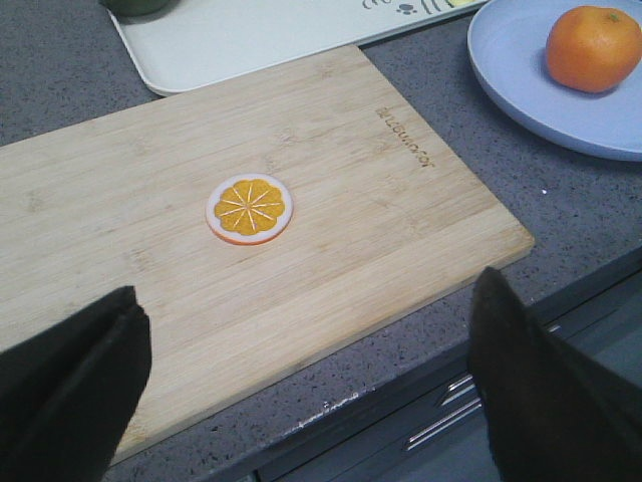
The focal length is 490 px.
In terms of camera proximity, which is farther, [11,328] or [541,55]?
[541,55]

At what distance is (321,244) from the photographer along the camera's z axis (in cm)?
31.8

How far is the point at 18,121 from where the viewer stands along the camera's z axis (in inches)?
15.50

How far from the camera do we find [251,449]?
0.25 metres

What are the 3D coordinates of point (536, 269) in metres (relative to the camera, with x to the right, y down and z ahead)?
(0.139, 0.033, 0.320)

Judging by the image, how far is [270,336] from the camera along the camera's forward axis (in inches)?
11.02

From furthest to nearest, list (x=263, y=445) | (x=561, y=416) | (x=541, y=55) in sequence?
(x=541, y=55) > (x=263, y=445) > (x=561, y=416)

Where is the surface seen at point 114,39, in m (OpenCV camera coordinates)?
(-0.192, -0.166, 0.460)

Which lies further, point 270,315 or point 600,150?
point 600,150

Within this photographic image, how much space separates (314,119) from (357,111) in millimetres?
35

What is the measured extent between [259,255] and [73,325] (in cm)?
22.8

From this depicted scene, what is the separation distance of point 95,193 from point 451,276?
241 millimetres

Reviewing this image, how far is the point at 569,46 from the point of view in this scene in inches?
15.77

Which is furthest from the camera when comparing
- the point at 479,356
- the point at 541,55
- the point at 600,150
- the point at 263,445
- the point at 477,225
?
the point at 541,55

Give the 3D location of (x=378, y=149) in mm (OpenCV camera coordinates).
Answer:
(43, -52, 368)

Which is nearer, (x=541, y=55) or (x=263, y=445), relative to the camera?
(x=263, y=445)

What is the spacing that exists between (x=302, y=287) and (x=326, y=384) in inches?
2.26

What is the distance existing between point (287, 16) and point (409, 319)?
33.4 cm

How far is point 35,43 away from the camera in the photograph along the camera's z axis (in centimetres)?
45.4

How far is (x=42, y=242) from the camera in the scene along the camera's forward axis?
310 millimetres

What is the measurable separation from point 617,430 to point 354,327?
0.22 m

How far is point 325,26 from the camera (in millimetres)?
479

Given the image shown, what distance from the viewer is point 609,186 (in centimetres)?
36.2
